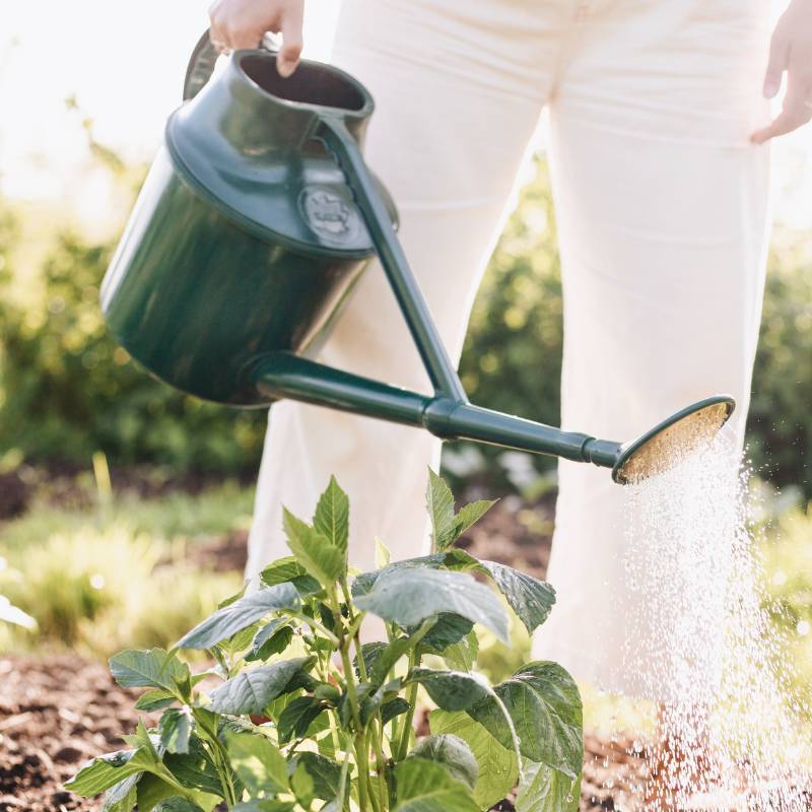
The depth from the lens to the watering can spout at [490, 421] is 1.40 m.
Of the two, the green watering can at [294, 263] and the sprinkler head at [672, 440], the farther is the green watering can.
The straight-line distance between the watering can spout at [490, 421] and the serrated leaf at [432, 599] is 0.29 m.
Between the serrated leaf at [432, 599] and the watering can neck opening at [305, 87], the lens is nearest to the serrated leaf.
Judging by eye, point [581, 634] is 1.79 m from the camera.
